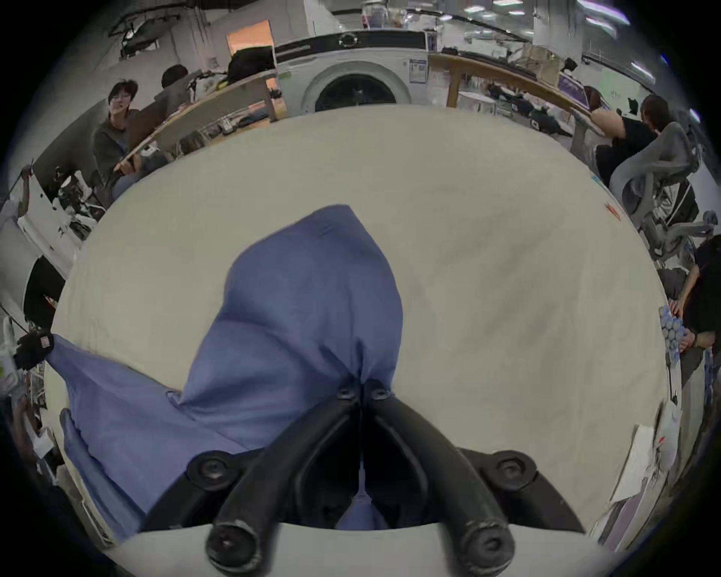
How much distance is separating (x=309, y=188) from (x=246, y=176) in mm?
147

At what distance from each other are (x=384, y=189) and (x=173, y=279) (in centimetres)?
26.5

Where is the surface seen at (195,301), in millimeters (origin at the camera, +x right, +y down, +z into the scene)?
(-159, 12, 166)

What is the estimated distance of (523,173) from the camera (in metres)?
0.238

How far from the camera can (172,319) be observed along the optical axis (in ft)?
0.519

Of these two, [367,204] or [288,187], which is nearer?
[367,204]

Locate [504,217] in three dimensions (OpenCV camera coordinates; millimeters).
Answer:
(156, -77, 189)

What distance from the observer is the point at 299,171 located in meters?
0.264

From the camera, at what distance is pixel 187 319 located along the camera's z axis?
157 millimetres

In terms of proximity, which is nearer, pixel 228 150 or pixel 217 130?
pixel 228 150

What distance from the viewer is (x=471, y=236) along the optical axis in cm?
17.7

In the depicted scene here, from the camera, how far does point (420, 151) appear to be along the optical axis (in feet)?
0.889

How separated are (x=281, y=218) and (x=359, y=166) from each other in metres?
0.129

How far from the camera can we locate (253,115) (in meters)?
1.055

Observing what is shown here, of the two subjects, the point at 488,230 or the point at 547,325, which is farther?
the point at 488,230

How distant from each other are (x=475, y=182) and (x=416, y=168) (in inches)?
3.09

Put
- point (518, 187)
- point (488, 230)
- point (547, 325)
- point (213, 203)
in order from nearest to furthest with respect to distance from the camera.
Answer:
point (547, 325), point (488, 230), point (518, 187), point (213, 203)

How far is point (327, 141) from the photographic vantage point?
0.318 meters

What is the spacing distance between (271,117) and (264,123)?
1.102 ft

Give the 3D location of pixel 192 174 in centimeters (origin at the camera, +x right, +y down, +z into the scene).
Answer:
(-41.4, -28.3, 36.9)

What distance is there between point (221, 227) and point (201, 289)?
90mm

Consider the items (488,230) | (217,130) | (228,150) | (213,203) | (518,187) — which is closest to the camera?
(488,230)

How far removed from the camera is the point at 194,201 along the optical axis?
0.904 feet
